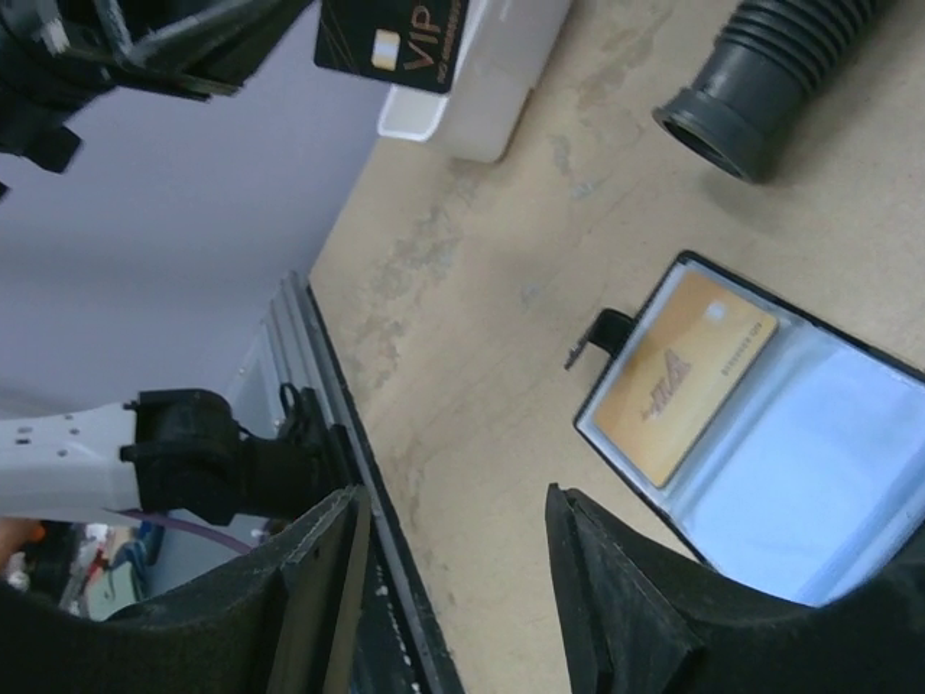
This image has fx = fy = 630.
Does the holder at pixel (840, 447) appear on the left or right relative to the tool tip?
Right.
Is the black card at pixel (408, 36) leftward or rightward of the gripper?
Left.
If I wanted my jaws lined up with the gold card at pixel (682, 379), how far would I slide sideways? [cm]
Right 9.7 cm.
